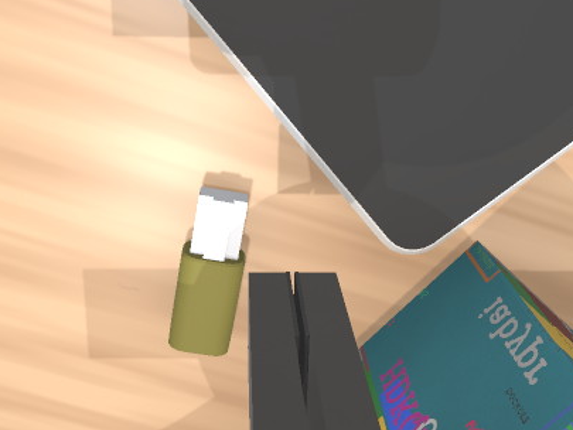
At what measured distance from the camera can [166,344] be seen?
197 mm

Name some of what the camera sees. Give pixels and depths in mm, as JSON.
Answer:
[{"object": "plug", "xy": [210, 275], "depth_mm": 177}, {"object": "phone", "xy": [379, 17], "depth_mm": 162}]

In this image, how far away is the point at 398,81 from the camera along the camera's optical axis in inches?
6.59

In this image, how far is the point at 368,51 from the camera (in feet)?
0.54

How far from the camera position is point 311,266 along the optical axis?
7.53 inches

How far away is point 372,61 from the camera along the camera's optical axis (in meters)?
0.17

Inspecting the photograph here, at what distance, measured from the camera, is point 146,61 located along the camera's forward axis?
171 mm

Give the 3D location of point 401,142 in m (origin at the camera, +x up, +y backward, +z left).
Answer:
(0.017, -0.172, -0.026)

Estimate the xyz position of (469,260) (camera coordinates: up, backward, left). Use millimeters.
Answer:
(-11, -186, -45)

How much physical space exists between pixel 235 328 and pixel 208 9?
0.08 meters

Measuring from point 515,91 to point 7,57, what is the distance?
11.7cm

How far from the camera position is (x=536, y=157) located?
6.89 inches

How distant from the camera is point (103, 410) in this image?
0.668 ft
